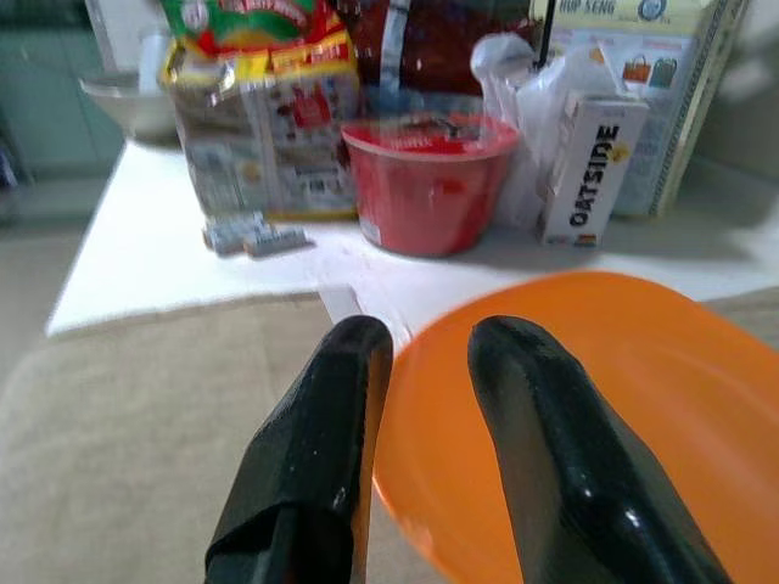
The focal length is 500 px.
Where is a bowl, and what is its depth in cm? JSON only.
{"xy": [429, 173], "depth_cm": 33.1}
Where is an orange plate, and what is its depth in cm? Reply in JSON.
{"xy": [694, 383], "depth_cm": 26.4}
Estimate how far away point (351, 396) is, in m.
0.070
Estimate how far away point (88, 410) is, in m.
0.240
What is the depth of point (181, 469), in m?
0.214
